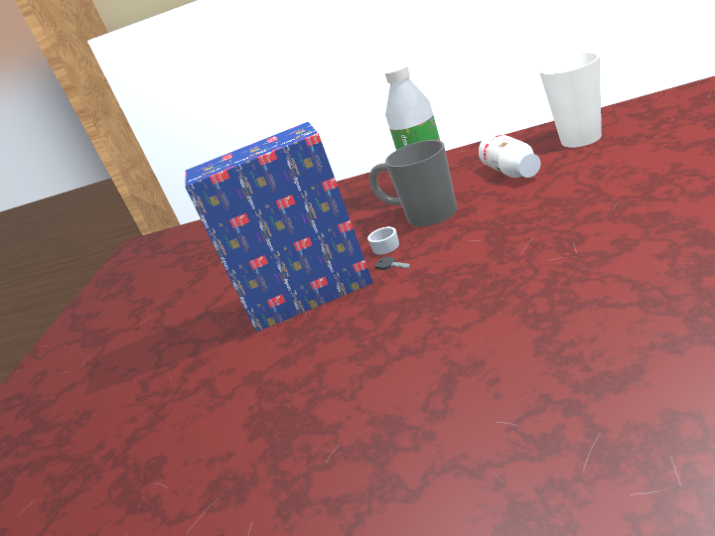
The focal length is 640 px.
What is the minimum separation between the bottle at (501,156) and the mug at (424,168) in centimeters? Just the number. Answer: 7
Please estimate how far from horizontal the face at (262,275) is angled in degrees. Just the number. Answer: 90
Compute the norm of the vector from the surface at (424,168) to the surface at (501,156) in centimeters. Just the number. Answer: 12
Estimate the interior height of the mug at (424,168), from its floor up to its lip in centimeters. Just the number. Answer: 8
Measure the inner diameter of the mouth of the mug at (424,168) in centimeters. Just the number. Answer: 7
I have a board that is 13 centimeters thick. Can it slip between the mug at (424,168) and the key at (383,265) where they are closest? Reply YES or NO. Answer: NO
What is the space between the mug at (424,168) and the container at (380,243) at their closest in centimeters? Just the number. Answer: 3
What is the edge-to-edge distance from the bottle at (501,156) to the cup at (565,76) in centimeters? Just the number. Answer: 6
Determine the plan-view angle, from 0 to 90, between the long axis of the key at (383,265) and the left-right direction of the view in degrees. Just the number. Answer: 41
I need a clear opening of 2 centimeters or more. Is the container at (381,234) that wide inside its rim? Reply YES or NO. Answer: YES
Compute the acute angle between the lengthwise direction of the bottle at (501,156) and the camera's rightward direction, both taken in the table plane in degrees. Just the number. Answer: 73
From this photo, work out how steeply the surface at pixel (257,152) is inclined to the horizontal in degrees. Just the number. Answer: 1
